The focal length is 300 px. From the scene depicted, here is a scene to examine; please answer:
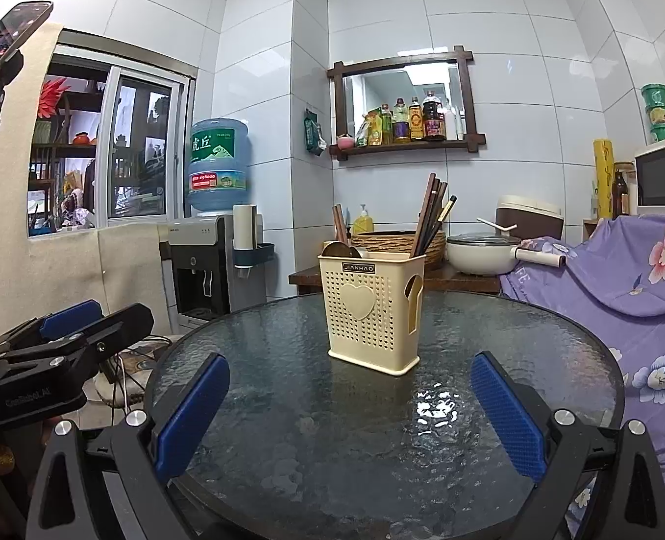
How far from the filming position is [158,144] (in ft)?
3.802

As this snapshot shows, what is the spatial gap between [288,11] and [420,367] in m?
1.614

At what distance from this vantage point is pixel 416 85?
129.8cm

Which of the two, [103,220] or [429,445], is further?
[103,220]

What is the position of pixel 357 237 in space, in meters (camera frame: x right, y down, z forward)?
(0.094, -0.127, 1.159)

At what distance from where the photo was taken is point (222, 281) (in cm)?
110.4

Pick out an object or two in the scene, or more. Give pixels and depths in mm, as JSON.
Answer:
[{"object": "white pot", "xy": [482, 254], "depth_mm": 907}]

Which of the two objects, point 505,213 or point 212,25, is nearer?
point 505,213

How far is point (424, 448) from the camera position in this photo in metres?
0.238

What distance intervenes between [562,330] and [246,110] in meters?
1.469

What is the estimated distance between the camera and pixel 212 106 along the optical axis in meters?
1.349

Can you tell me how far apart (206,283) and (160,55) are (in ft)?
3.663

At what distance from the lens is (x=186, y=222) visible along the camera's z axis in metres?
1.124

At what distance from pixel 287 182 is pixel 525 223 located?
981 millimetres

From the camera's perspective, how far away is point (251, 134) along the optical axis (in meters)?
1.264

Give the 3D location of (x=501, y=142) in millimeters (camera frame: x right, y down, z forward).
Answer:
(792, -607, 1178)

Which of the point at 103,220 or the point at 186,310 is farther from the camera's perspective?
the point at 186,310

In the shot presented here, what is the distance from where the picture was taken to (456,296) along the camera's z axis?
29.49 inches
